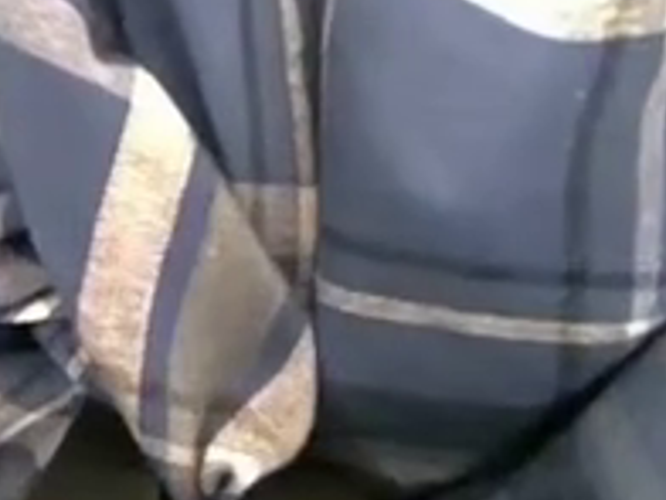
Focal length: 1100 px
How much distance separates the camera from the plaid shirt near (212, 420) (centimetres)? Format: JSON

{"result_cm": 8.8}

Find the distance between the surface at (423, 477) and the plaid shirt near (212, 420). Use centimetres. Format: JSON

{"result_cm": 2.1}

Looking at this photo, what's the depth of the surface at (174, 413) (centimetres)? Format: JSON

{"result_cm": 8.6}

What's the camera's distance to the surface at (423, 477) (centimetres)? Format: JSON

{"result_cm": 9.9}

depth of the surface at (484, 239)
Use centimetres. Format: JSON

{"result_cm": 9.7}

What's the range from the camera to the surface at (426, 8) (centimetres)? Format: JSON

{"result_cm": 9.4}

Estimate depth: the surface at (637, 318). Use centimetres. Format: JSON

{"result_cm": 9.9}

